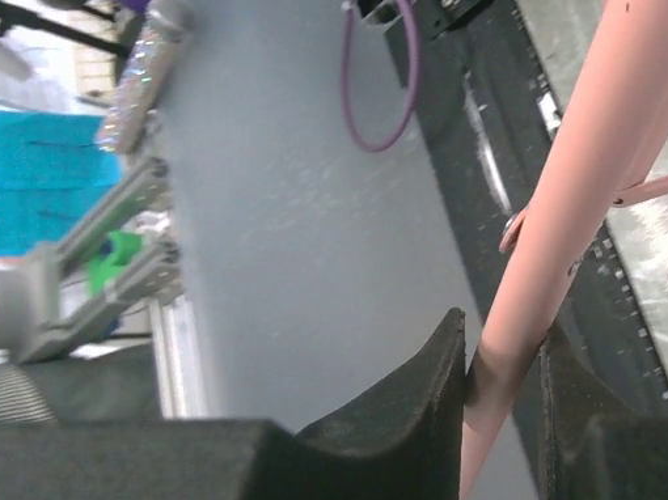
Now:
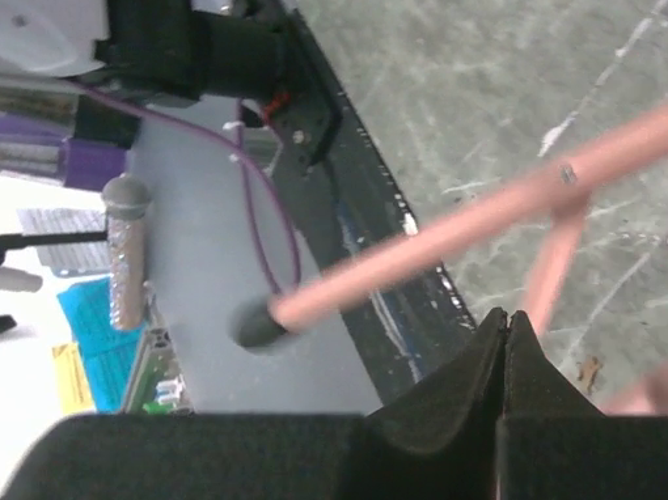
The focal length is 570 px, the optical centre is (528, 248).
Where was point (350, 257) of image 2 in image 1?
[466, 121]
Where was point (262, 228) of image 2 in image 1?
[353, 80]
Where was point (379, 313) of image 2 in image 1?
[485, 173]
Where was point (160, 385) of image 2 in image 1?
[142, 214]
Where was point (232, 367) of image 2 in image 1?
[256, 207]
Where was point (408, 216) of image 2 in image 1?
[547, 96]
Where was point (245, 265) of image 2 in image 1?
[315, 111]
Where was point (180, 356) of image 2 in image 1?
[177, 191]
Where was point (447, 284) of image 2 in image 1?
hidden
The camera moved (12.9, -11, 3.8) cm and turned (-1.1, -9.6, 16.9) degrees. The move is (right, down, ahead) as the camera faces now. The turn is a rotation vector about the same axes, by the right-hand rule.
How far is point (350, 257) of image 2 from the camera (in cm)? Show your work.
In image 1: (466, 121)
Lens distortion: small
Without the rotation = (466, 121) rotated by (1.1, 9.6, -16.9) degrees = (525, 120)
Parallax in x = 525 - 350 = 175 px
Pixels from centre = 525 - 528 = -3 px
Depth = (focal length * move right - pixels from centre * move ahead) / parallax = (570 * 12.9 - (-3) * 3.8) / 175 = (7353 - (-11.4)) / 175 = 7364.4 / 175 = 42.1 cm
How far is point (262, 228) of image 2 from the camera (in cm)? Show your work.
In image 1: (353, 80)
Lens distortion: small
Without the rotation = (353, 80) rotated by (1.1, 9.6, -16.9) degrees = (411, 118)
Parallax in x = 411 - 262 = 149 px
Pixels from centre = 411 - 528 = -117 px
Depth = (focal length * move right - pixels from centre * move ahead) / parallax = (570 * 12.9 - (-117) * 3.8) / 149 = (7353 - (-444.6)) / 149 = 7797.6 / 149 = 52.3 cm
